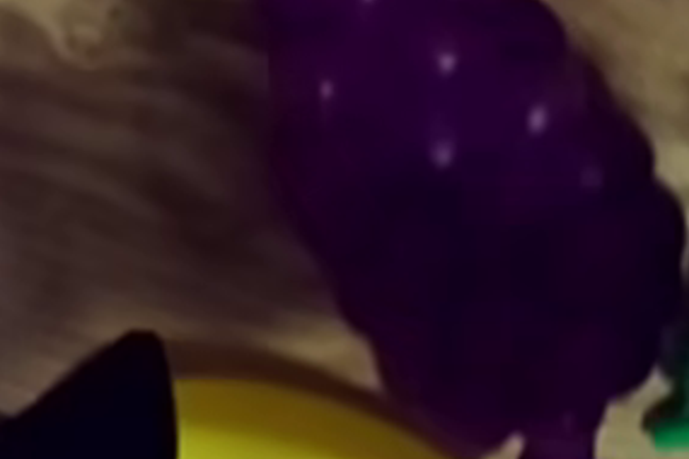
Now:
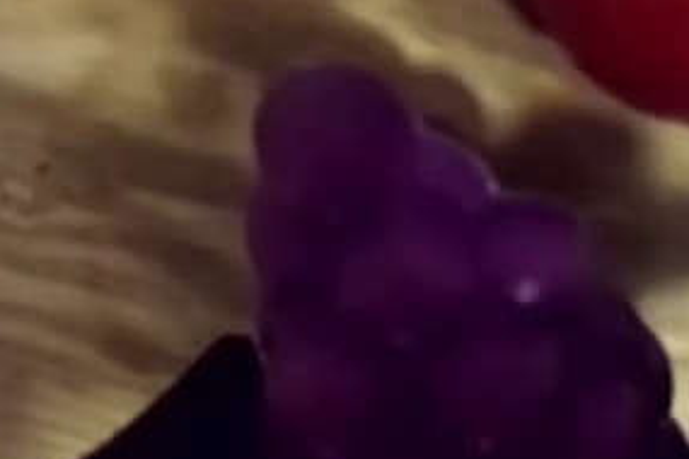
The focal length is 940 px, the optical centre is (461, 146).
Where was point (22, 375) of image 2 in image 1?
[63, 218]
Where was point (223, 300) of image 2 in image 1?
[263, 143]
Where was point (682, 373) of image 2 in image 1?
hidden
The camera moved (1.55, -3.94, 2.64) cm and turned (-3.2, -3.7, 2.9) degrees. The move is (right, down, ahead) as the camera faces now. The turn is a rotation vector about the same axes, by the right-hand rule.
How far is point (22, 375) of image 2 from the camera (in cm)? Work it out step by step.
Same point in image 1: (63, 218)
Lens distortion: too large to triangulate
Depth by eye ~ 17.5 cm
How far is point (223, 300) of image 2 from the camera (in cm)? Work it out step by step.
Same point in image 1: (263, 143)
Lens distortion: too large to triangulate
Depth by eye ~ 17.2 cm
